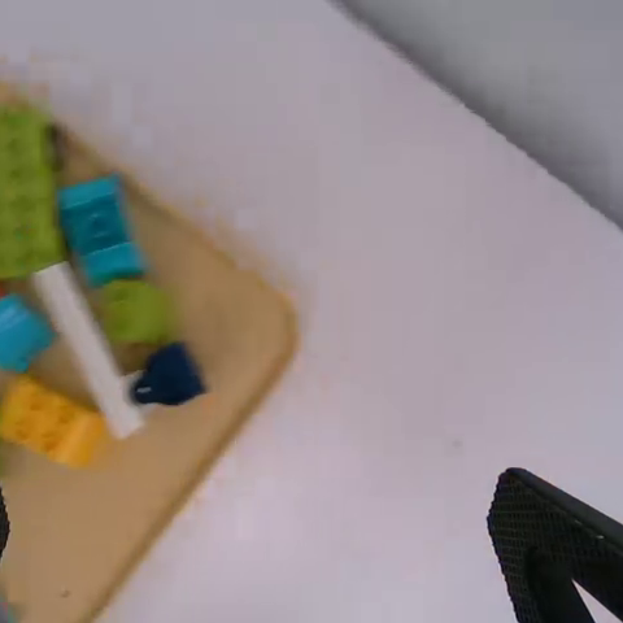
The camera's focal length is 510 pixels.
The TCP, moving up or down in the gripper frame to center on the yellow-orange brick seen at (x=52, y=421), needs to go 4.1 inches down.
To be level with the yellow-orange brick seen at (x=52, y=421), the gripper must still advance 6.2 inches.
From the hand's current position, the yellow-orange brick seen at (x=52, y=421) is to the left.
